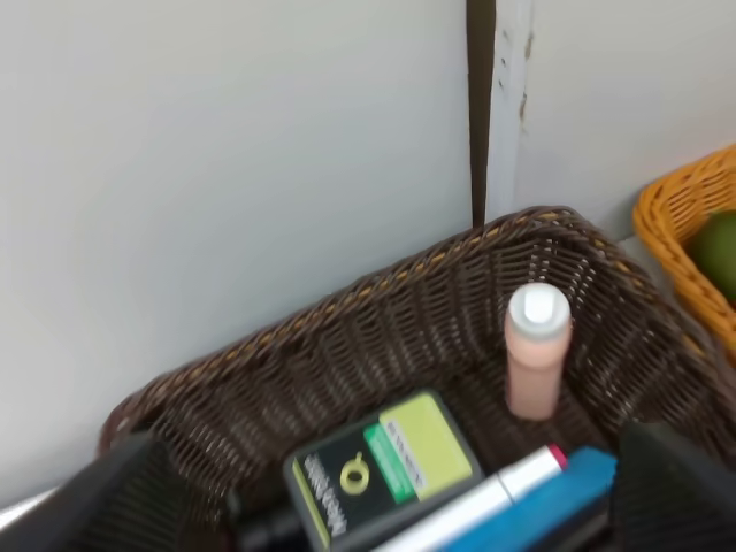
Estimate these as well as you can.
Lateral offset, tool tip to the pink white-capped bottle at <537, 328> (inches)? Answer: From here, 3.0 in to the right.
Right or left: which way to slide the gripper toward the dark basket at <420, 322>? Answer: Right, that's it.
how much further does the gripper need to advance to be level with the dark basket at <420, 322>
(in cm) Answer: About 26.8 cm.
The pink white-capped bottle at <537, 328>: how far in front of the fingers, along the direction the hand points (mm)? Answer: About 199 mm.
